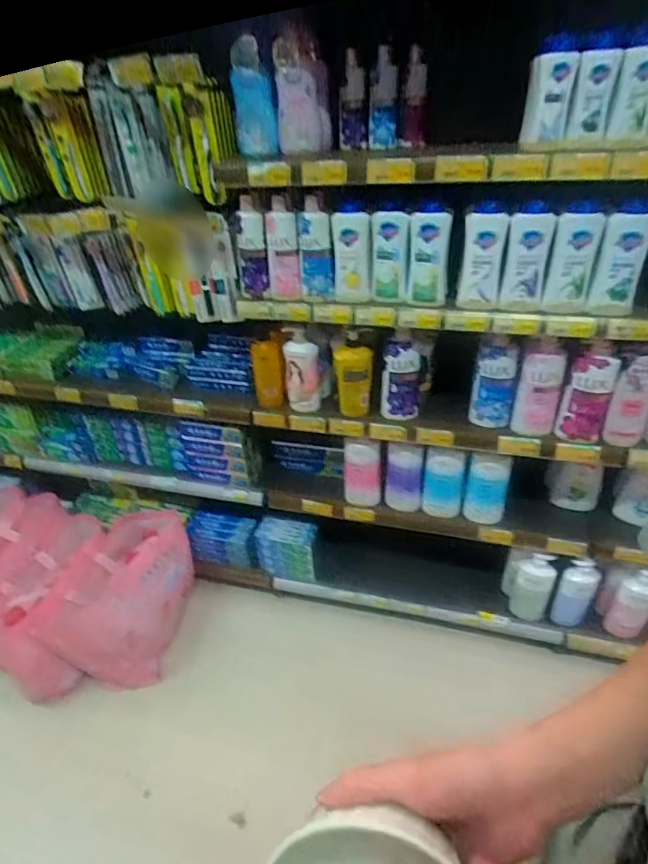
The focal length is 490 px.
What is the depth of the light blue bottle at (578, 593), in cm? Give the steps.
Edge pixels: (587, 559), (563, 628)
Actual size ≈ 20.1 cm
Size in the image = √((587 − 563)² + (628 − 559)²) = 73 px
Depth = focal length × actual size ÷ size in the image = 490 × 20.1 ÷ 73 = 134.9 cm
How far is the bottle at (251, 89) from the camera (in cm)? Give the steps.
Edge pixels: (245, 33), (260, 160)
Actual size ≈ 25.2 cm
Size in the image = √((260 − 245)² + (160 − 33)²) = 128 px
Depth = focal length × actual size ÷ size in the image = 490 × 25.2 ÷ 128 = 96.5 cm
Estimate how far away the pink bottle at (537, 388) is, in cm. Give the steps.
Edge pixels: (549, 338), (529, 437)
Actual size ≈ 21.9 cm
Size in the image = √((549 − 529)² + (437 − 338)²) = 101 px
Depth = focal length × actual size ÷ size in the image = 490 × 21.9 ÷ 101 = 106.2 cm
